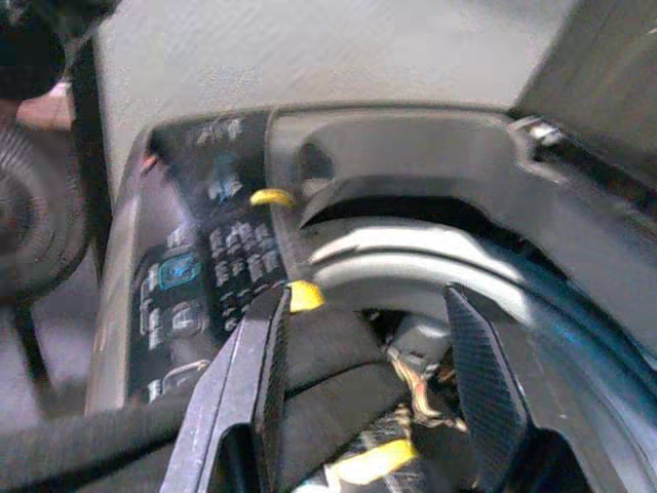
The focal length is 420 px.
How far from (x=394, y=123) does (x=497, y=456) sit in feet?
1.223

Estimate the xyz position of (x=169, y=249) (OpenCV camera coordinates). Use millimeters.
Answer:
(-85, 4, 222)

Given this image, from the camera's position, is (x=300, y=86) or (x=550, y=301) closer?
(x=550, y=301)

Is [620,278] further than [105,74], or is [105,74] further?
[105,74]

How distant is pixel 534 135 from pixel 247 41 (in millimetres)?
354

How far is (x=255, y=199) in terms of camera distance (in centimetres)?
26.2

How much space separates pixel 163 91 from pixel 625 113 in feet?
1.634

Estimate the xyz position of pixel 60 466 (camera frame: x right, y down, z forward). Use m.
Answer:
(-0.063, 0.053, 0.098)

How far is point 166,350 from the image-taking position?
17.3cm

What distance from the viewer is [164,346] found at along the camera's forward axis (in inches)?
6.85

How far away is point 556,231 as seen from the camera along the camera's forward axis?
401 millimetres

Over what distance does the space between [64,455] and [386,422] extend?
0.087 meters

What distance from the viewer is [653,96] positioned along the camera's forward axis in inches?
13.75

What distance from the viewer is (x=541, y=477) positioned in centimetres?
6.9

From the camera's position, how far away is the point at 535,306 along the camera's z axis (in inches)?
17.67

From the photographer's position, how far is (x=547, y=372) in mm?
77

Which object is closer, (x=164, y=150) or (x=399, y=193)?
(x=164, y=150)
